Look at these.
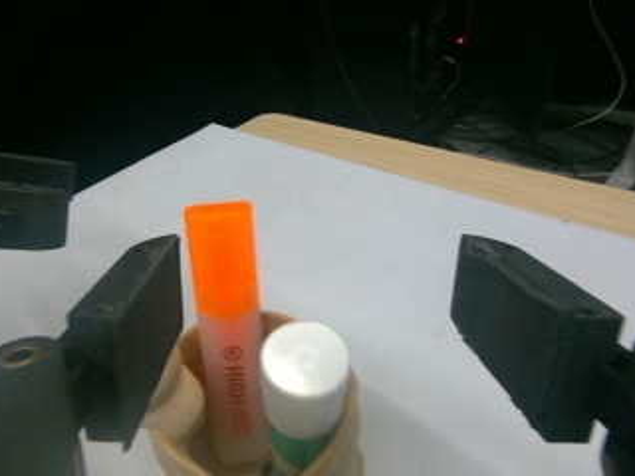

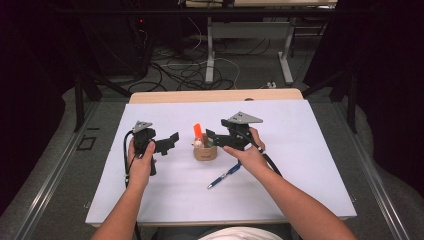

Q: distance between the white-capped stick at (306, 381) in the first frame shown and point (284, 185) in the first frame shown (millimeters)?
303 mm
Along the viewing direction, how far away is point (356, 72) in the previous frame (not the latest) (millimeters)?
1473 mm
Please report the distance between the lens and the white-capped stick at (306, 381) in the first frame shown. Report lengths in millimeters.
115 mm
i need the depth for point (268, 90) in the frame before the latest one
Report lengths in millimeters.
1435 mm
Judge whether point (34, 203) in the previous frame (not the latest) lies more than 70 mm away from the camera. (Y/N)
Y
